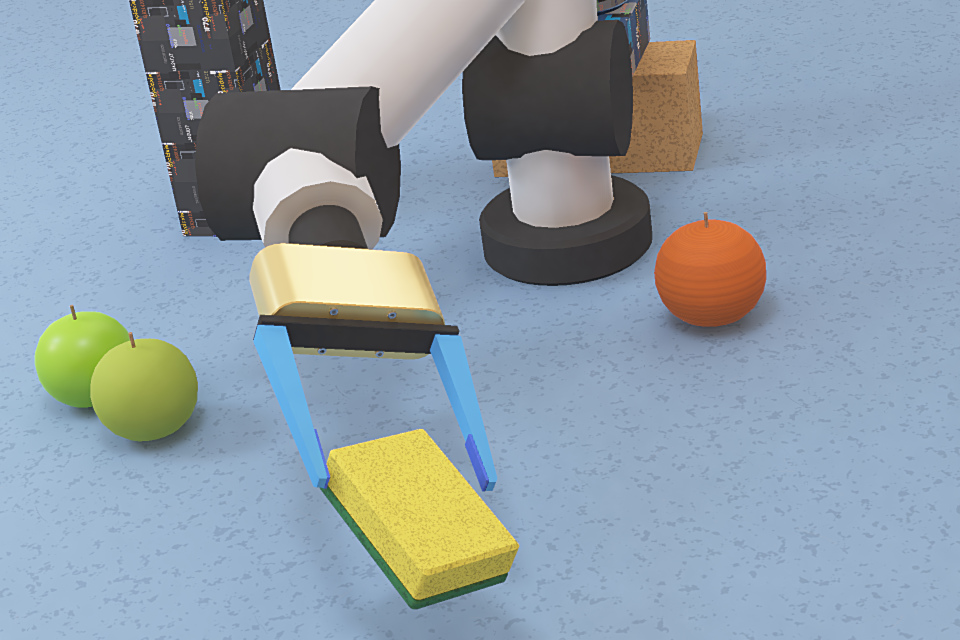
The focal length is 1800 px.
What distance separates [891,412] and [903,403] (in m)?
0.012

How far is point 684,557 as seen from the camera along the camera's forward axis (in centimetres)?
96.6

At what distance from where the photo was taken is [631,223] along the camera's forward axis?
4.143ft

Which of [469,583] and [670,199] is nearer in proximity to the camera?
[469,583]

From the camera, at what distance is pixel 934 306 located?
3.838 feet

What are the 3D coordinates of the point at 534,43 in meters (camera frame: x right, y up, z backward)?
(0.037, 0.187, -1.213)

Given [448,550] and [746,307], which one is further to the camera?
[746,307]

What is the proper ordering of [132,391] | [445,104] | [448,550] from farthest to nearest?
[445,104], [132,391], [448,550]

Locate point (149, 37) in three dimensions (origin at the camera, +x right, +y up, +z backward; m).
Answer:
(-0.247, 0.211, -1.342)

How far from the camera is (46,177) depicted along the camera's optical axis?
1573 millimetres

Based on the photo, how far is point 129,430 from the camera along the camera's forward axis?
112.2 cm

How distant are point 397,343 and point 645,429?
172 mm

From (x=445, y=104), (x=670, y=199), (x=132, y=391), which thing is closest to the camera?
(x=132, y=391)

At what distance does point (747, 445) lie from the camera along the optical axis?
1.054 metres

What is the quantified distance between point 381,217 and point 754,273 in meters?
0.249

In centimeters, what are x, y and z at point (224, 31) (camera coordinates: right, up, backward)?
(-18.8, 21.2, -132.2)

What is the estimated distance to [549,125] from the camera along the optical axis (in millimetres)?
1219

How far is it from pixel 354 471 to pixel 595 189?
0.433 metres

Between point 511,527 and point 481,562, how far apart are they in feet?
0.468

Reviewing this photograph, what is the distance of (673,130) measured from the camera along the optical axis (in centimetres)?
139.3

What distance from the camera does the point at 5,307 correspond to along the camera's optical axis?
4.432 ft

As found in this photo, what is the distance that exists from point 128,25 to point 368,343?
1.035 metres

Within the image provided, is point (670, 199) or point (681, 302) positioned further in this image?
point (670, 199)
